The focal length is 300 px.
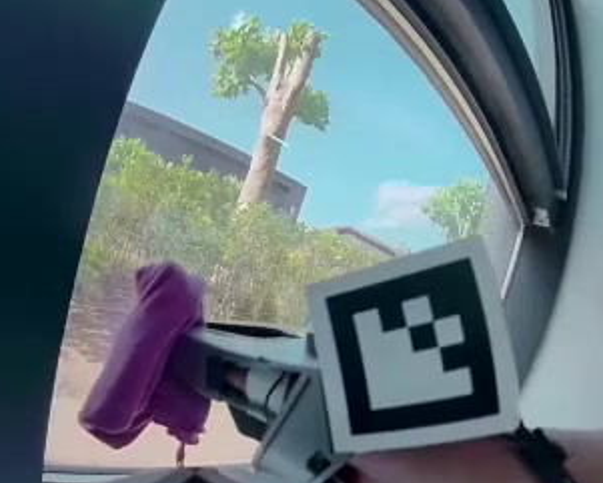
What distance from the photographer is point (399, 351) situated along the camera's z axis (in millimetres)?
100

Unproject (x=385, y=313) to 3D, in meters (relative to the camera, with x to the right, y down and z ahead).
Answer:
(0.029, 0.023, 0.104)

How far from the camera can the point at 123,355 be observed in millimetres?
136

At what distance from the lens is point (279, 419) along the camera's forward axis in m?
0.112

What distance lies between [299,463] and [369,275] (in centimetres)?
8.0

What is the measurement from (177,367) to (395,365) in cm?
12.1

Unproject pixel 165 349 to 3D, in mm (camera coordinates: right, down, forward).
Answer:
(-75, 60, 150)

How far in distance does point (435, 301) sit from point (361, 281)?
2.5cm

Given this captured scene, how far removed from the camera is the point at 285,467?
0.107 m

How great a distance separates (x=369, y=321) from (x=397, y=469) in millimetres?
70

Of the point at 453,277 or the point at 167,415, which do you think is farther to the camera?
the point at 167,415

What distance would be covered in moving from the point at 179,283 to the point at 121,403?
0.078 meters

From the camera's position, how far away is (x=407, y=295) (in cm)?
10.3

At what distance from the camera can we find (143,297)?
0.494 ft

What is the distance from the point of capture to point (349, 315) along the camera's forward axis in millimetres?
108

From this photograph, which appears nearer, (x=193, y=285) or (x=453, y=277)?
(x=453, y=277)

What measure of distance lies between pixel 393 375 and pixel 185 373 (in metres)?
0.114

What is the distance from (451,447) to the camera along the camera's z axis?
10.7 centimetres

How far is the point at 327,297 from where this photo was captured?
11.2 cm

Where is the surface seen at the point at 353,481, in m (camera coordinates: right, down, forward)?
(0.033, 0.108, 0.118)
